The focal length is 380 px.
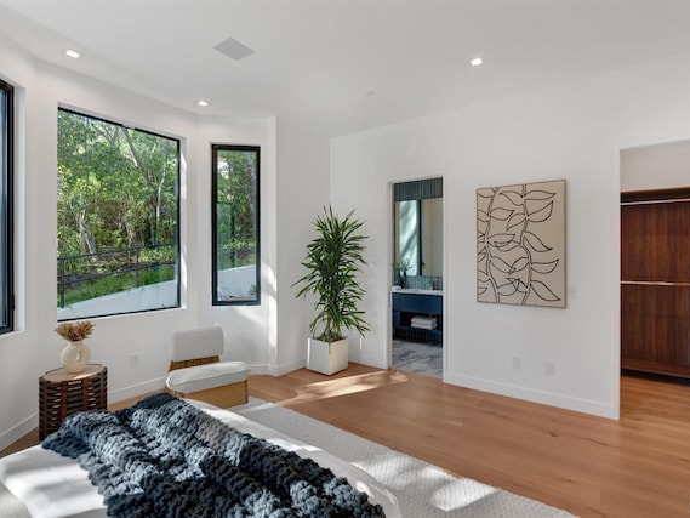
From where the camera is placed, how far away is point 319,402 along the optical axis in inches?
142

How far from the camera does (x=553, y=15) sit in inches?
96.0

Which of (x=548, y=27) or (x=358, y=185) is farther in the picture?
(x=358, y=185)

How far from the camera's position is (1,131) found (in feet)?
9.38

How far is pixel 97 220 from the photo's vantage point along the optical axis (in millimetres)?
3631

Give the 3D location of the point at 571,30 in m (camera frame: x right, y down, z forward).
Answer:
(1.56, -1.56, 2.62)

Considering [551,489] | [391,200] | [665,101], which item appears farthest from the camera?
[391,200]

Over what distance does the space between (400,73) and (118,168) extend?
283cm

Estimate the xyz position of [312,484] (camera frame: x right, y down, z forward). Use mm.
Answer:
(-114, 788, 1340)

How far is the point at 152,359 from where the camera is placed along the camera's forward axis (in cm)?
389

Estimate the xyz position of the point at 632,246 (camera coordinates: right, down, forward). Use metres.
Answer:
(3.24, -0.14, 4.29)

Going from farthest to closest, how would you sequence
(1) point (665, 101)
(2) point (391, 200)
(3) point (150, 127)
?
(2) point (391, 200), (3) point (150, 127), (1) point (665, 101)

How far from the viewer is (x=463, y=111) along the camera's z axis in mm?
3988

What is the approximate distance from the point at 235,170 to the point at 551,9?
335 centimetres

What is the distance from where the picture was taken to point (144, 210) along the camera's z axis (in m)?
3.95

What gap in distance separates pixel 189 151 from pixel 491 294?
354 cm

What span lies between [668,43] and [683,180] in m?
1.80

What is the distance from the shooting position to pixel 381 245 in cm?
464

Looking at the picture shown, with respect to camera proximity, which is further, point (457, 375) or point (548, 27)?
point (457, 375)

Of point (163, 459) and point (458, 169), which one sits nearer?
point (163, 459)

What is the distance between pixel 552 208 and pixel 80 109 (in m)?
4.29

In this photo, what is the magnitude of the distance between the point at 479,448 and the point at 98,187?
397cm

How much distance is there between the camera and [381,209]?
4.63 meters
